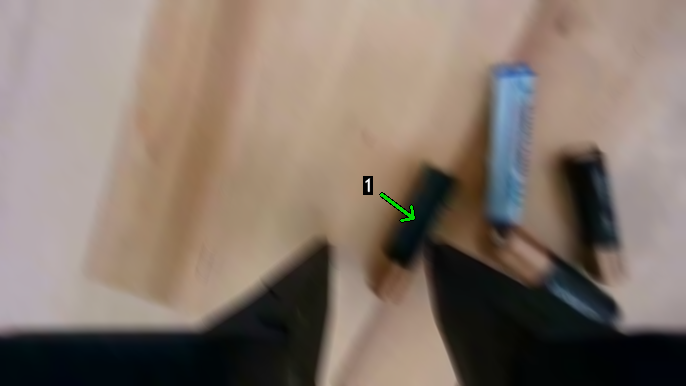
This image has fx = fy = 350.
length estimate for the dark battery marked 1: 3 centimeters
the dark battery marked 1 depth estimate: 10 centimeters
